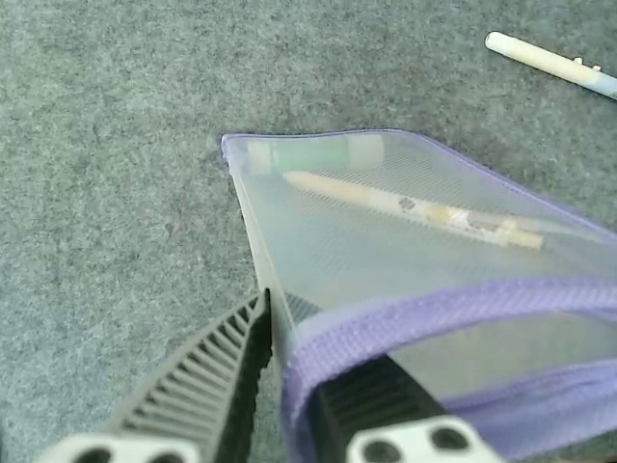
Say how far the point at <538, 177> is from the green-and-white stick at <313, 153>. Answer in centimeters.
Around 15.8 cm.
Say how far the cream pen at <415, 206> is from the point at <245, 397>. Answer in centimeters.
Around 16.9 cm.
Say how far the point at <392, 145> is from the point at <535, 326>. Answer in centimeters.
Around 14.5 cm.
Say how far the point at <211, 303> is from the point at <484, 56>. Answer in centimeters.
Around 24.9 cm.
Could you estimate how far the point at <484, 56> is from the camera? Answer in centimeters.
Estimated at 30.3 cm.
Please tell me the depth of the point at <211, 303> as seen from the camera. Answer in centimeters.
27.1 cm.
